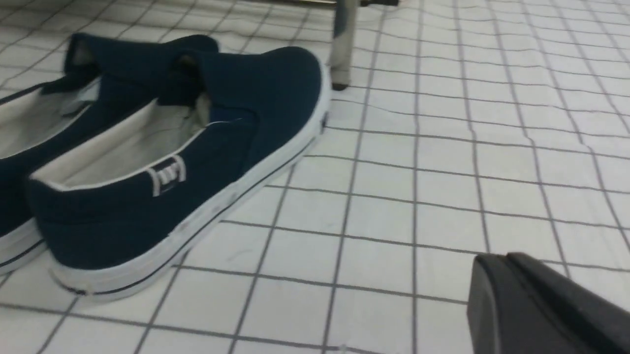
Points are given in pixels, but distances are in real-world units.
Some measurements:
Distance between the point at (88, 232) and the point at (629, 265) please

12.6 in

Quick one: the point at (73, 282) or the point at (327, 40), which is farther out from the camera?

the point at (327, 40)

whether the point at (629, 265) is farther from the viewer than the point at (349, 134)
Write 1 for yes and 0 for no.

0

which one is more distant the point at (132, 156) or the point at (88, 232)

the point at (132, 156)

